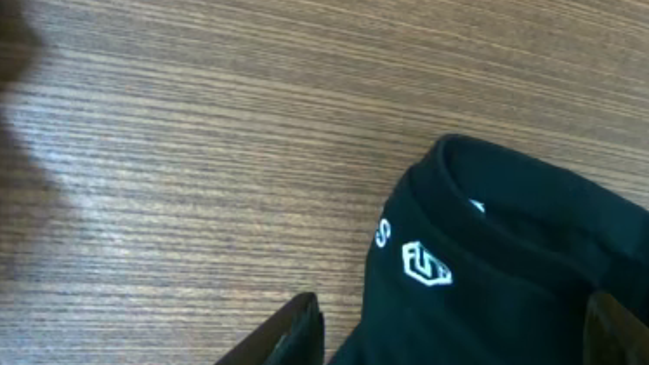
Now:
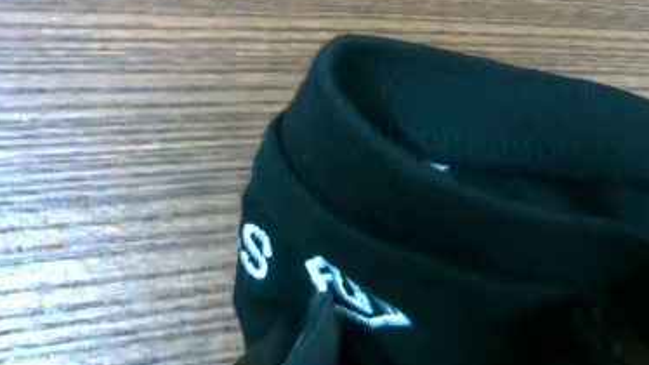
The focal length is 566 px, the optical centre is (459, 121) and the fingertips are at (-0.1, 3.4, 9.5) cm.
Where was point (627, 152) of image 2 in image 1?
[581, 213]
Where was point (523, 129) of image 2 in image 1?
[528, 193]
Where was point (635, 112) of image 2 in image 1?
[590, 192]
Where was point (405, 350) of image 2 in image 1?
[445, 298]
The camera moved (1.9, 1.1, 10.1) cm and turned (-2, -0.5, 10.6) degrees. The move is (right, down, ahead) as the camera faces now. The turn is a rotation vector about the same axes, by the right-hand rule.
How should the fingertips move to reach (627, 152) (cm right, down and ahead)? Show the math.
Match in image 1: (581, 213)
Lens distortion: small, but there's too little parallax to triangulate reliably
Depth ≈ 11.6 cm
Right of the camera = (x - centre x) * depth / focal length = (627 - 459) * 11.6 / 566 = 3.4 cm
Down from the camera = (y - centre y) * depth / focal length = (152 - 121) * 11.6 / 566 = 0.6 cm
Offset = (right, down, depth) - fingertips = (3.4, 0.6, 11.6) - (-0.1, 3.4, 9.5) = (3.5, -2.8, 2.1) cm
Between the fingers? no
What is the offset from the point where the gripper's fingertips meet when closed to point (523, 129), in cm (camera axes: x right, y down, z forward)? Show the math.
Match in image 1: (528, 193)
Lens distortion: small, but there's too little parallax to triangulate reliably
Depth ≈ 10.8 cm
Right of the camera = (x - centre x) * depth / focal length = (523 - 459) * 10.8 / 566 = 1.2 cm
Down from the camera = (y - centre y) * depth / focal length = (129 - 121) * 10.8 / 566 = 0.2 cm
Offset = (right, down, depth) - fingertips = (1.2, 0.2, 10.8) - (-0.1, 3.4, 9.5) = (1.3, -3.2, 1.3) cm
Between the fingers? no
